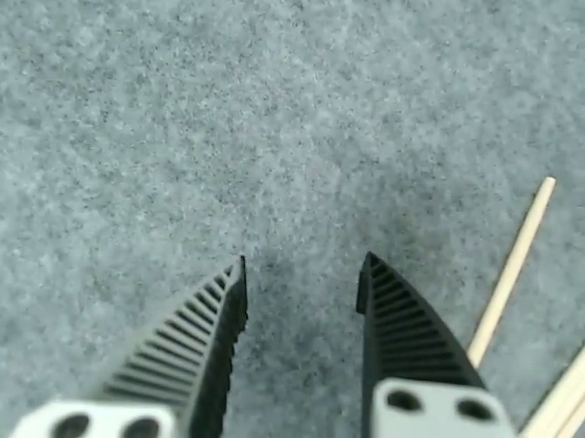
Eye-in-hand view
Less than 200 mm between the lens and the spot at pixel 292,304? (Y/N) Y
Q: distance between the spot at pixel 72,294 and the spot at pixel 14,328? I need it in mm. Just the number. 21
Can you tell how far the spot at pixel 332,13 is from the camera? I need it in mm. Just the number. 163
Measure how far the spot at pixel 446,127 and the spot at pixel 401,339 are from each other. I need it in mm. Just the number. 101
